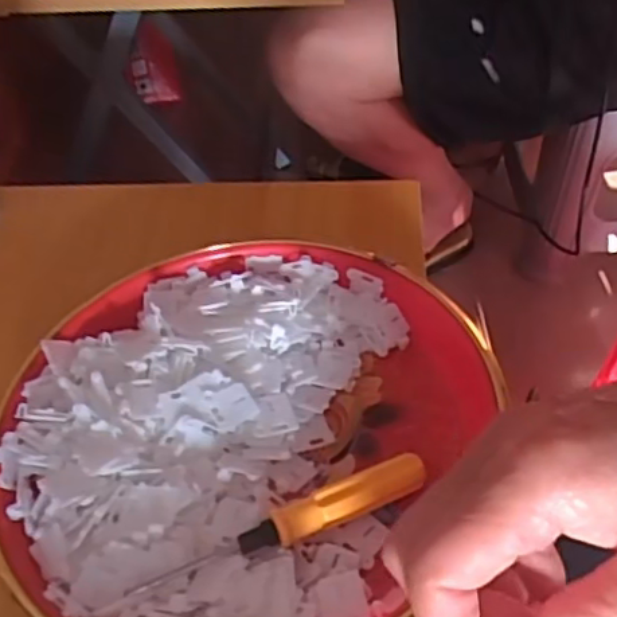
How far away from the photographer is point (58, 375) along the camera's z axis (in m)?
0.355

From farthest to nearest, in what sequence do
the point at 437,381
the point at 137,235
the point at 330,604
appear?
the point at 137,235 > the point at 437,381 > the point at 330,604

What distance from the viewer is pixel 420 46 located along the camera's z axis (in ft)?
2.337

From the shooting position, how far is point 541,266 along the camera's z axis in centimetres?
107.3

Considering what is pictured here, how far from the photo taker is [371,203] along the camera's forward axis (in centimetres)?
48.1

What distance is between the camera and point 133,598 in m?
0.286

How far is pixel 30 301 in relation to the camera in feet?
1.547

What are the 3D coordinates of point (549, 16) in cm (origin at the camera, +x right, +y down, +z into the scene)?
(23.2, -28.1, 72.4)

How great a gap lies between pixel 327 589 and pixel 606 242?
84.2 centimetres

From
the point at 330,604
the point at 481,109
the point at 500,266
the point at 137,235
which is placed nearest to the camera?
the point at 330,604

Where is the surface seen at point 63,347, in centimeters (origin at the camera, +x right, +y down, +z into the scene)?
(-11.5, 1.8, 36.7)

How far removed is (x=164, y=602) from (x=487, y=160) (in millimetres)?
1050

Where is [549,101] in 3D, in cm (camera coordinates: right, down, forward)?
(24.9, -21.4, 78.0)

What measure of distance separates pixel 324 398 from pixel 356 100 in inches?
18.45

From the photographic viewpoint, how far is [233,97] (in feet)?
3.788

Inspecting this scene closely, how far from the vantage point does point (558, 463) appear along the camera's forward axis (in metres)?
0.180

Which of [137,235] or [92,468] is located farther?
[137,235]

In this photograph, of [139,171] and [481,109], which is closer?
[481,109]

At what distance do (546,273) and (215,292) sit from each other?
783 mm

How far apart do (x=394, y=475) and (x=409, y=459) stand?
0.036 ft

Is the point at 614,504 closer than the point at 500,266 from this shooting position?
Yes

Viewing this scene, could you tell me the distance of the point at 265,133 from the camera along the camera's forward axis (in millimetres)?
1207

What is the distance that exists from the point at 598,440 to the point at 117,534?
7.64 inches
